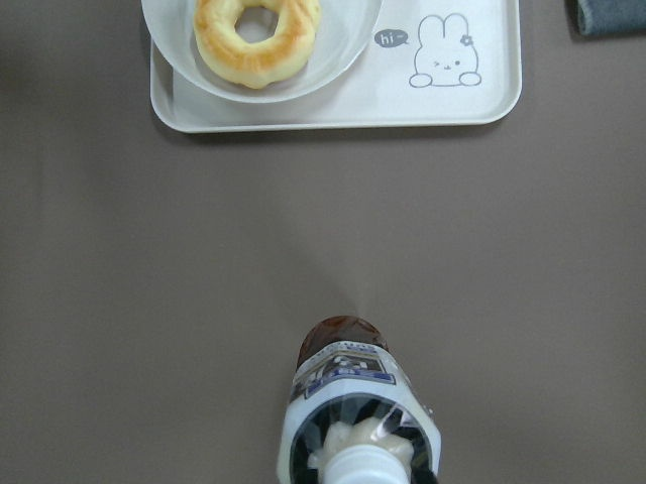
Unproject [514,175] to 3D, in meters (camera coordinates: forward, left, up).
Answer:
(0.387, -0.158, 0.054)

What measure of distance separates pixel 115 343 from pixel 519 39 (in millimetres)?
420

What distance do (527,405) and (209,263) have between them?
0.284 m

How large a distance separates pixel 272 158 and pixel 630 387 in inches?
13.62

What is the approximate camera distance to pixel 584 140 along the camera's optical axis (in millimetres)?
386

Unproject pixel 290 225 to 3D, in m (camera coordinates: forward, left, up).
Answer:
(0.393, 0.029, 0.013)

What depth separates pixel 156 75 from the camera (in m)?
0.400

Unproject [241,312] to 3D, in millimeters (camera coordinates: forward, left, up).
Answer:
(390, 69, -60)

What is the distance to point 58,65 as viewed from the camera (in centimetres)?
41.1

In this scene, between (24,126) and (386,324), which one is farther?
(24,126)

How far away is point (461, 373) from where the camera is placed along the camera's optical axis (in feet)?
1.243

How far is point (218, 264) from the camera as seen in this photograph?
393 millimetres

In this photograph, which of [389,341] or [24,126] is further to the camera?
[24,126]

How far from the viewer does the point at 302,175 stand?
395mm

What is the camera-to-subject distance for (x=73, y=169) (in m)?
0.404

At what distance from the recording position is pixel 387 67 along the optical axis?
15.59 inches

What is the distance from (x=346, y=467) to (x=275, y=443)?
22.2 cm

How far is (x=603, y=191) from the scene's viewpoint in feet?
1.257

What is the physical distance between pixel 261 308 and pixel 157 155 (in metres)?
0.159

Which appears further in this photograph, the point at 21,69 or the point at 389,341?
the point at 21,69

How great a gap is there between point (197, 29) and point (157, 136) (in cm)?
9.4
